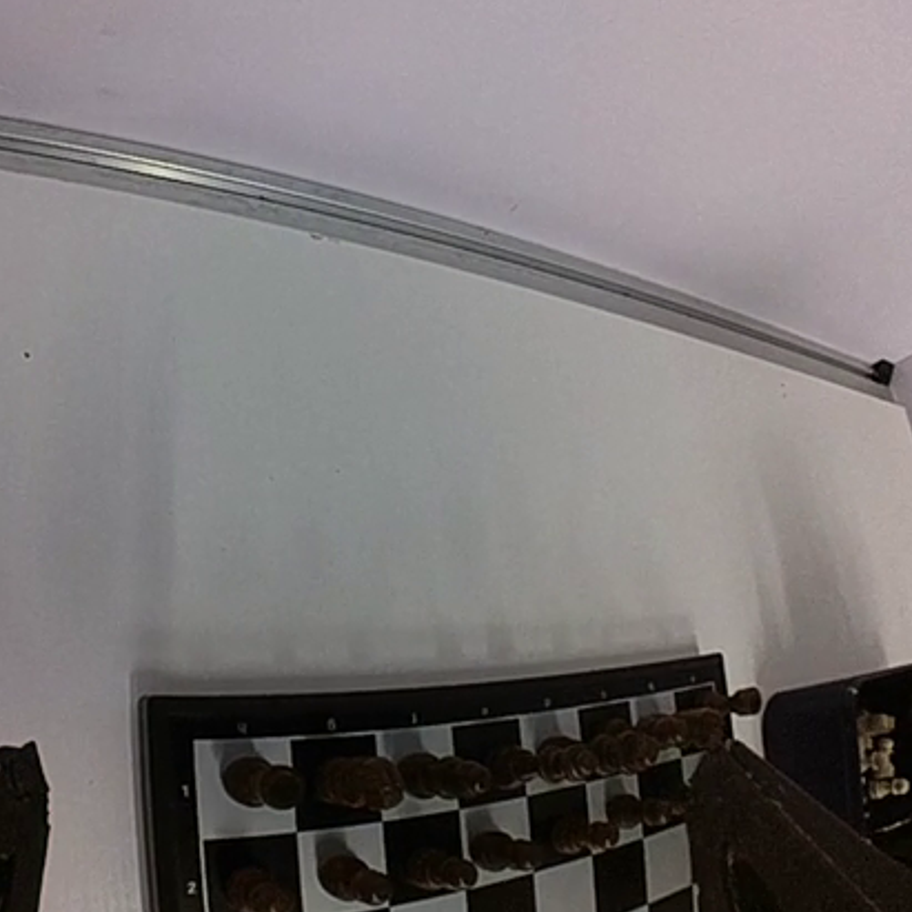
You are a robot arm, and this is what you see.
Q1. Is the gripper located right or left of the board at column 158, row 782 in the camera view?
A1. right

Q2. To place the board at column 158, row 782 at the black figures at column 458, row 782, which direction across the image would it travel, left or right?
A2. right

